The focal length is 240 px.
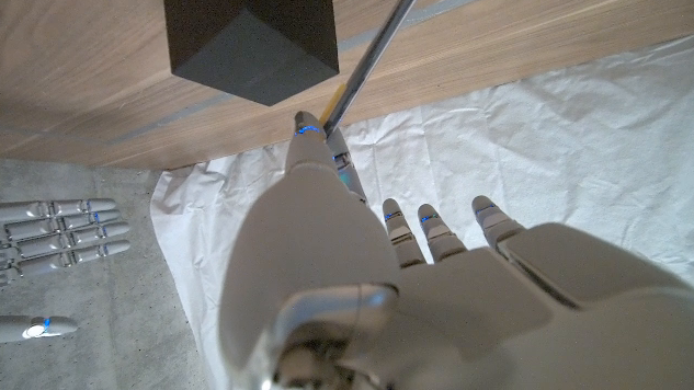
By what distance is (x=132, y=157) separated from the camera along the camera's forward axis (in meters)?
0.622

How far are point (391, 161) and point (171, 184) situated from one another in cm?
67.4

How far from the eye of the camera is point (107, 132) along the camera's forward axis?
0.456 m

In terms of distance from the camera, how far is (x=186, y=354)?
0.798 meters

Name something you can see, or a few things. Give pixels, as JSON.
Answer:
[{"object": "pen", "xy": [370, 60]}]

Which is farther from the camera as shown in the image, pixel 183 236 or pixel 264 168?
pixel 183 236

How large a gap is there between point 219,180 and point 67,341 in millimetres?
487

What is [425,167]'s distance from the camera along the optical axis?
0.509 metres

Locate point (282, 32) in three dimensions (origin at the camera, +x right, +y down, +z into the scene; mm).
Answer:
(-39, -90, 150)

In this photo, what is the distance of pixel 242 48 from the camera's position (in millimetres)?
159

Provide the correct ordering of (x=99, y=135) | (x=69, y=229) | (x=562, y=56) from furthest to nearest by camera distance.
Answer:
(x=99, y=135)
(x=562, y=56)
(x=69, y=229)

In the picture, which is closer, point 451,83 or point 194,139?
point 451,83

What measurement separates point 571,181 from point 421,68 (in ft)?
1.017

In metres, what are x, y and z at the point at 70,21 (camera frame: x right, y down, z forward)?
(-0.238, -0.137, 0.218)

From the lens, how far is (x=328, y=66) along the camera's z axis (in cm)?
19.3

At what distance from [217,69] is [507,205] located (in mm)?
483

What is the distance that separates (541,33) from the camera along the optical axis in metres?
0.322

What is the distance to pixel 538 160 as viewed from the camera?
43.0 centimetres
